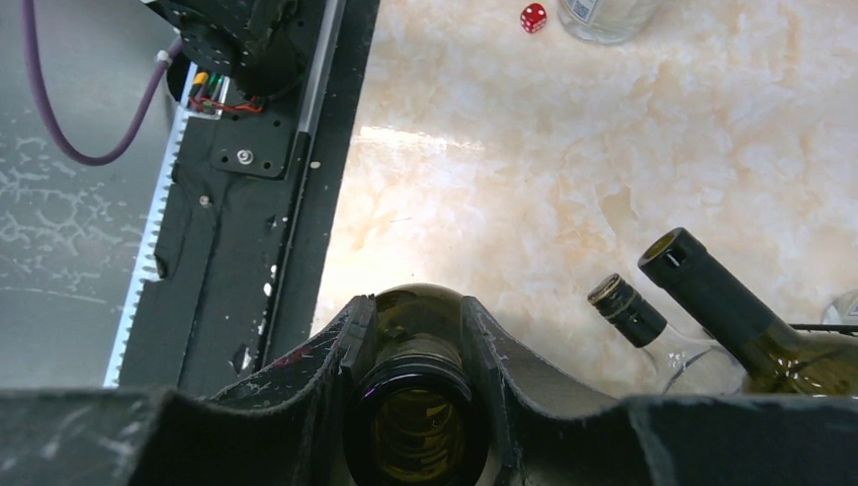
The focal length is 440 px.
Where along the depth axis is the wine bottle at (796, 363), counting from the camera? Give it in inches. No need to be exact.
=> Estimated at 8 inches.
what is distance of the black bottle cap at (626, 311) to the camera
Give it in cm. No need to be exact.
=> Around 30 centimeters.
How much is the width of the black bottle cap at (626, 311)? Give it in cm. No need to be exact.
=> I'd put it at 3 centimeters.
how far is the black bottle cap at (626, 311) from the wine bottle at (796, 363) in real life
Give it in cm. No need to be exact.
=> Around 11 centimeters.
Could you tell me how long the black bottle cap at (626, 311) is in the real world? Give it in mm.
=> 51 millimeters, roughly.
